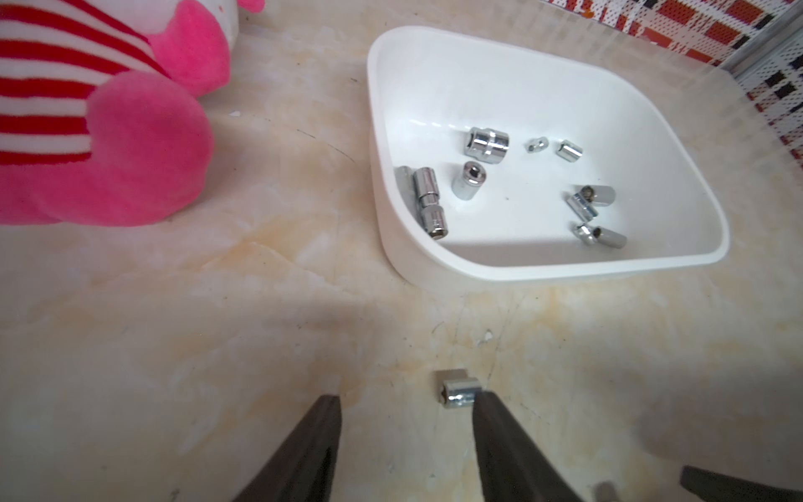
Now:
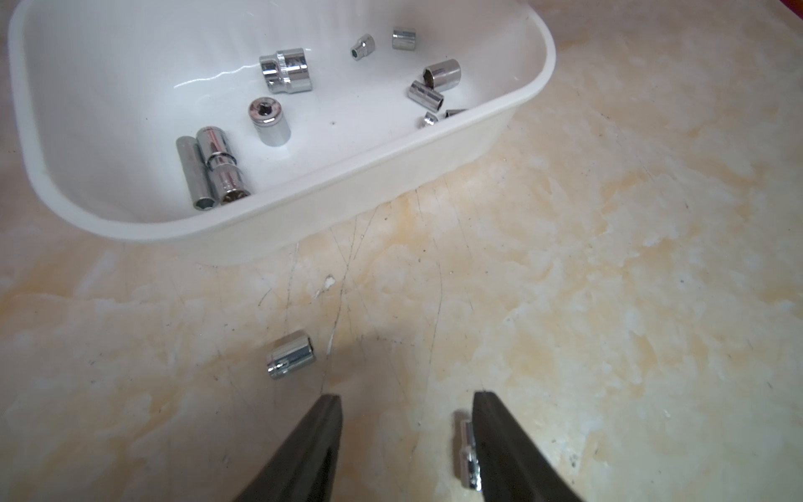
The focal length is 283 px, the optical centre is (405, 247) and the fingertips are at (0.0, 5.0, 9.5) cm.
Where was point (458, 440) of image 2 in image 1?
out of view
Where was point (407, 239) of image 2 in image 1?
[552, 324]
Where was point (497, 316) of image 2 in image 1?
[617, 425]
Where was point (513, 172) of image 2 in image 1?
[638, 299]
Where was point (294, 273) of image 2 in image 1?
[462, 316]
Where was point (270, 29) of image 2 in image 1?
[484, 108]
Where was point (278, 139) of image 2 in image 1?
[465, 195]
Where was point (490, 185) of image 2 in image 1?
[620, 303]
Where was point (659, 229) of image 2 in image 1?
[752, 402]
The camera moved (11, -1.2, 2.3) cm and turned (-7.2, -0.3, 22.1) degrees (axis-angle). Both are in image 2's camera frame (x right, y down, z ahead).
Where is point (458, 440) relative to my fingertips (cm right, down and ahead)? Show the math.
Same point in image 1: out of view, so can't triangulate
Depth by eye ≈ 14.1 cm
Right of the camera ≈ 2.7 cm
Down from the camera ≈ 9.0 cm
From the fingertips = (right, down, depth) - fingertips = (2.7, 9.0, 14.1) - (0.0, 5.0, 9.5) = (2.7, 4.0, 4.6) cm
Between the fingers? no
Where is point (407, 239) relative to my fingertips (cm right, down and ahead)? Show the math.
Same point in image 1: (552, 324)
Lens distortion: small
Without the rotation = (552, 324) rotated by (7.2, 0.3, -22.1) degrees = (563, 228)
Disparity in x = 563 - 407 = 156 px
Pixels from centre = 563 - 405 = 158 px
Depth = (focal length * move right - pixels from centre * move ahead) / disparity = (283 * 11 - 158 * 2.3) / 156 = (3113 - 363.4) / 156 = 2749.6 / 156 = 17.6 cm
Right of the camera = (x - centre x) * depth / focal length = (407 - 405) * 17.6 / 283 = 0.1 cm
Down from the camera = (y - centre y) * depth / focal length = (239 - 247) * 17.6 / 283 = -0.5 cm
From the fingertips = (right, down, depth) - fingertips = (0.1, -0.5, 17.6) - (0.0, 5.0, 9.5) = (0.1, -5.5, 8.1) cm
Between the fingers? no
